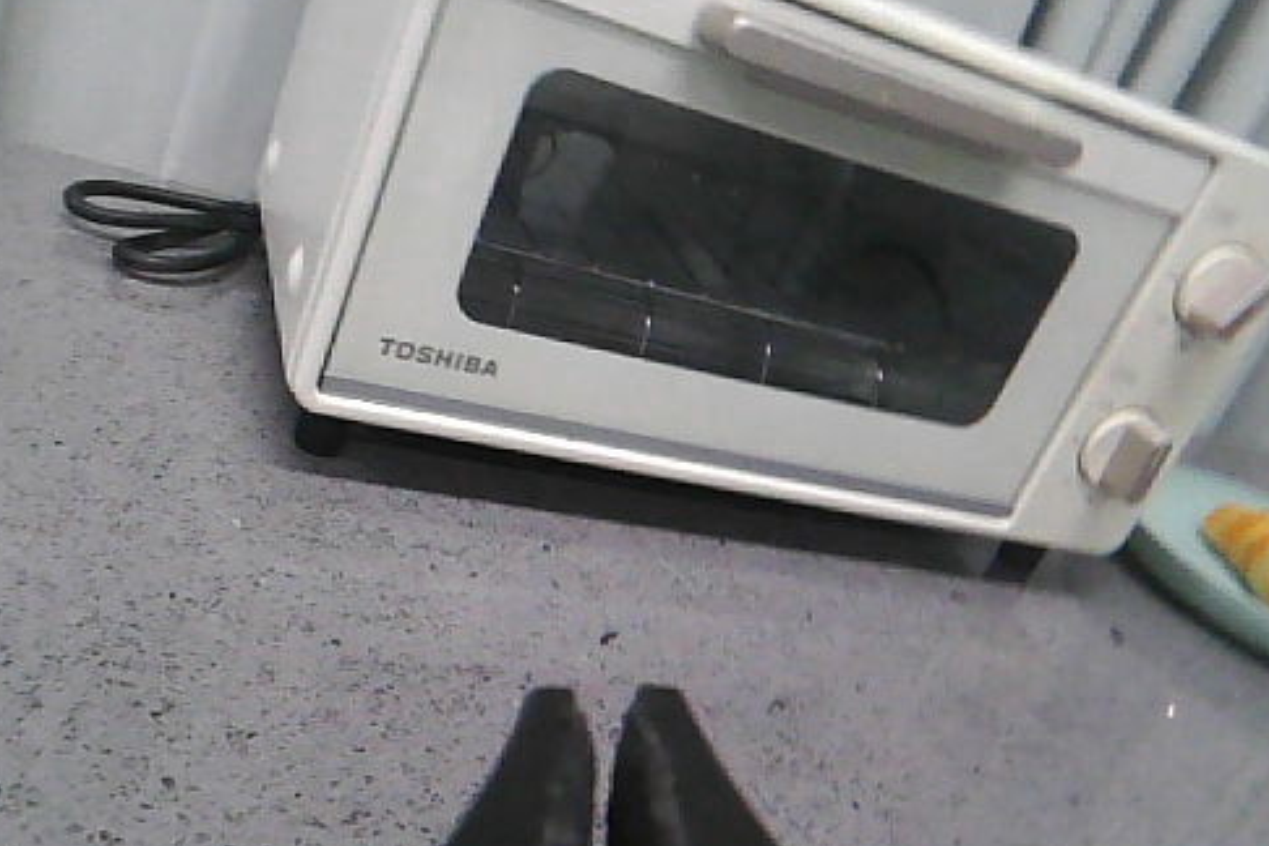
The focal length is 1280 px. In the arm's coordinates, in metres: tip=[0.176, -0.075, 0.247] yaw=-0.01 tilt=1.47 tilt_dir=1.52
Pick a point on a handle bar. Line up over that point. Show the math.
Handle bar: at (883, 82)
Going straight down, the gripper lands: below the image
Gap right in the image ≈ 0.081 m
Gap up in the image ≈ 0.301 m
Image right, in the arm's axes = (cos(yaw), sin(yaw)) = (cos(-0.01), sin(-0.01)) = (1.000, -0.010)
Image up, in the arm's axes = (-sin(yaw), cos(yaw)) = (0.010, 1.000)
Move = gap right × image right + gap up × image up = 0.081 × (1.000, -0.010) + 0.301 × (0.010, 1.000) = (0.084, 0.300) m
Goal = tip + move = (0.176, -0.075) + (0.084, 0.300) = (0.260, 0.225) m
Length of the move = √(0.084² + 0.300²) = 0.312 m
Lined up before moving (within 0.02 m)? 0.312 ≥ 0.02, so no
